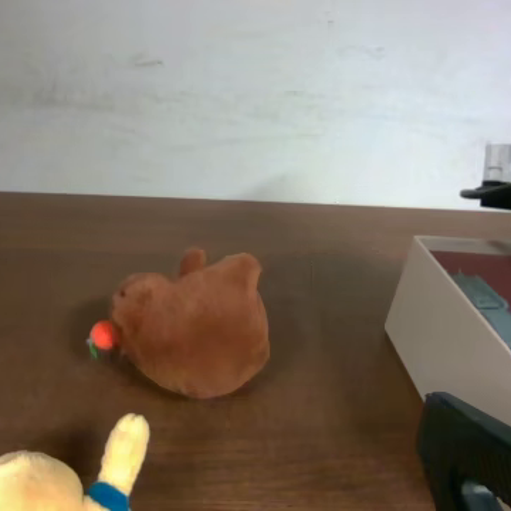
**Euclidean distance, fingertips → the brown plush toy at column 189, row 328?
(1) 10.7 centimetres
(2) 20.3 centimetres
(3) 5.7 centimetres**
2

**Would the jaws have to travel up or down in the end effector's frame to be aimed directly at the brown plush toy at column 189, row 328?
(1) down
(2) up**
1

